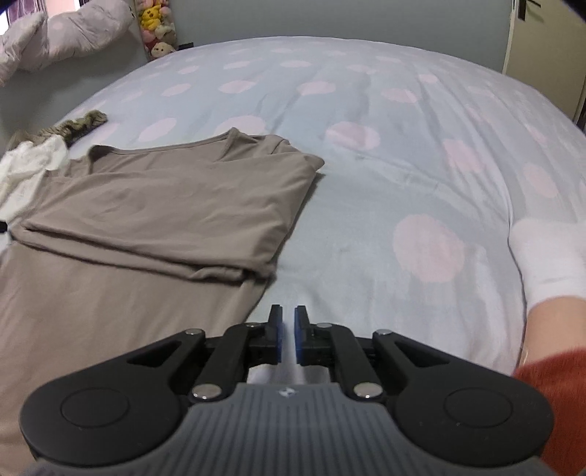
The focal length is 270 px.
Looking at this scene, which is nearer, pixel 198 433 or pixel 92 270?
pixel 198 433

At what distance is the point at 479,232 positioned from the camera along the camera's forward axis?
0.21 m

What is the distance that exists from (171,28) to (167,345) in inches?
90.22

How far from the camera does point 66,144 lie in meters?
0.40

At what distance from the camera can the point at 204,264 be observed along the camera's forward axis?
0.642 feet

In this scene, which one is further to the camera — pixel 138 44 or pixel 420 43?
pixel 138 44

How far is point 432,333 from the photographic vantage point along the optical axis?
16.0cm

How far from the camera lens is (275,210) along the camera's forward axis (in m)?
0.22

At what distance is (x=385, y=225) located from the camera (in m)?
0.22

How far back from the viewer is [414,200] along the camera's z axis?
9.41 inches

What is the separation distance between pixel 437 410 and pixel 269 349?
57mm

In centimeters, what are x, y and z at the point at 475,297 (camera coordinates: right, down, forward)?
(14.7, 4.2, 17.2)

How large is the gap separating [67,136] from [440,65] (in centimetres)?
98.3

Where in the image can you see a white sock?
[549,253]

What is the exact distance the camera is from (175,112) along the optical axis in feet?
1.34

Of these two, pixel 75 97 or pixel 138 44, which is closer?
pixel 75 97

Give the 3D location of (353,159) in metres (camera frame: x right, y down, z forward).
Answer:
(0.073, -0.092, 0.282)

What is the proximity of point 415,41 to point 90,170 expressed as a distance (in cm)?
180.0
